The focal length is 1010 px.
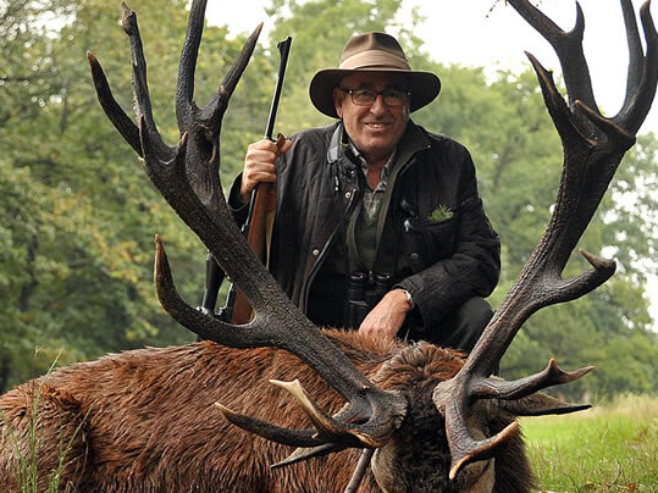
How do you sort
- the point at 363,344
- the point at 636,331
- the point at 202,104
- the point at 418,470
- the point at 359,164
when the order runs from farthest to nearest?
the point at 636,331
the point at 202,104
the point at 359,164
the point at 363,344
the point at 418,470

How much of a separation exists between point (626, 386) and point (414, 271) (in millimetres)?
27189

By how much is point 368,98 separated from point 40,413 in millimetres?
2317

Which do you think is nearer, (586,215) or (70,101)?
(586,215)

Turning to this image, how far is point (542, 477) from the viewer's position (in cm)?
595

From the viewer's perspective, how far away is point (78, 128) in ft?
74.2

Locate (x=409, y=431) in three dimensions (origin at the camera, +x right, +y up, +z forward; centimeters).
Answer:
(28, -65, 353)

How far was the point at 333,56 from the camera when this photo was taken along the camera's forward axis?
30423mm

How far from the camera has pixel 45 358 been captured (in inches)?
797

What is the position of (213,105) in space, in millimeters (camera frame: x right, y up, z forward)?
(-460, 559, 4017)

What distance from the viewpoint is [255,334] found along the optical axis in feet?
12.8

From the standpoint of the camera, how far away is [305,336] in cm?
388

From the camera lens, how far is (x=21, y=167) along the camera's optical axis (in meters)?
20.9

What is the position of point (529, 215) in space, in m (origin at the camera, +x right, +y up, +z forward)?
(5.90, 0.91, 30.09)

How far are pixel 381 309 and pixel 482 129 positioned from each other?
28038 mm

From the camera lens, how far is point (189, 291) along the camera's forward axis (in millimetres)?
22334

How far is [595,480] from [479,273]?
1.45 metres

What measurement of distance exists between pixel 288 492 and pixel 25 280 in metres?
17.9

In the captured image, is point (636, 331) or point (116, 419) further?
point (636, 331)

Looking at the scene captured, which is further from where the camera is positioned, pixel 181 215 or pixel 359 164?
pixel 359 164

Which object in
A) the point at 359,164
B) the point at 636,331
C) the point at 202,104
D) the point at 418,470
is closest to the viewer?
the point at 418,470

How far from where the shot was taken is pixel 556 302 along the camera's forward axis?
13.1 feet

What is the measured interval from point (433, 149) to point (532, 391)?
2.20 meters
